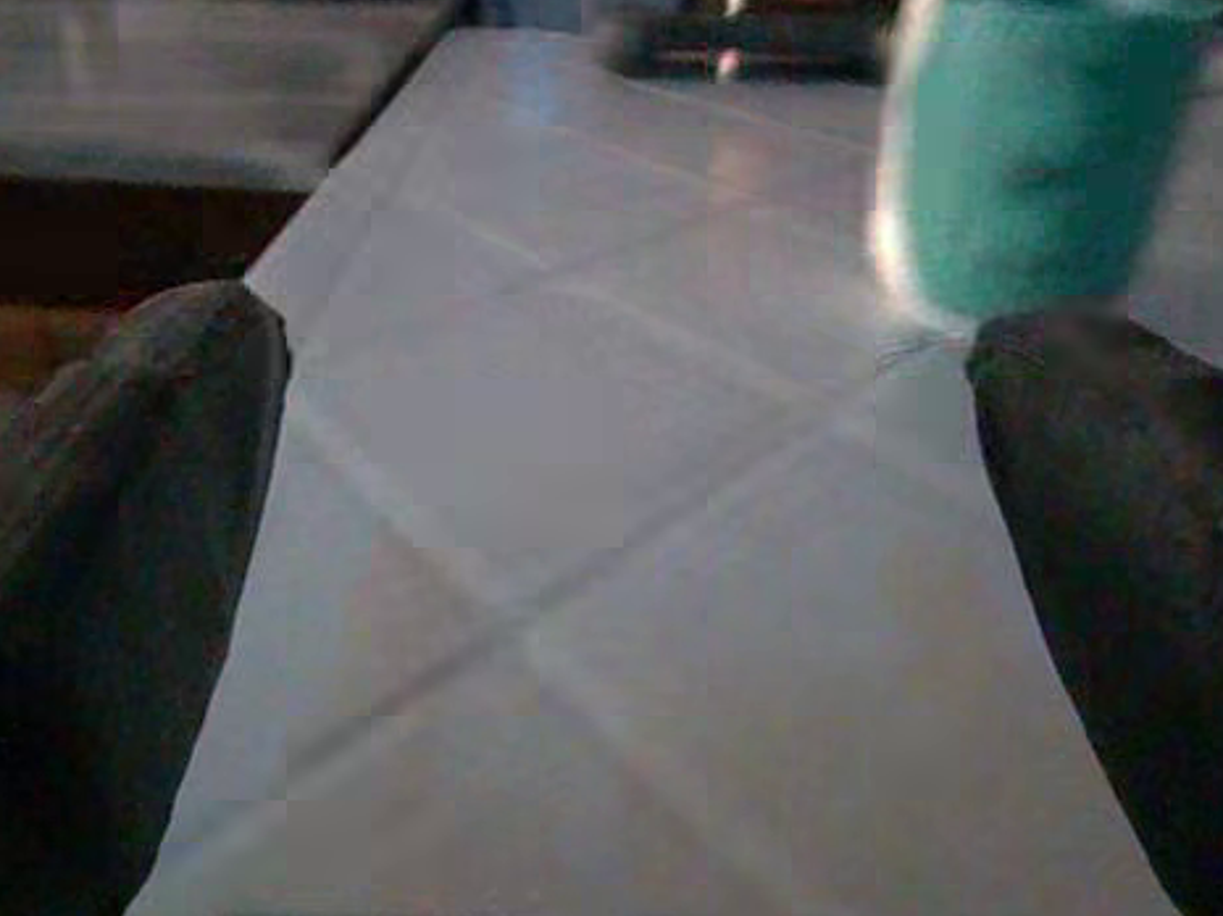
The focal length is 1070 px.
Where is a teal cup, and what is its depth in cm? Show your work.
Location: (1029, 140)
Edge pixels: (882, 119), (1163, 185)
Span in pixels = sqrt((1163 - 882)^2 + (185 - 119)^2) = 289 px
Real span ≈ 7.6 cm
Distance from the camera = focal length * real span / span in pixels = 1070 * 7.6 / 289 = 28.1 cm
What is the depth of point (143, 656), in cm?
6.9
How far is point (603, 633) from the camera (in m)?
0.188
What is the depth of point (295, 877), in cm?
14.1
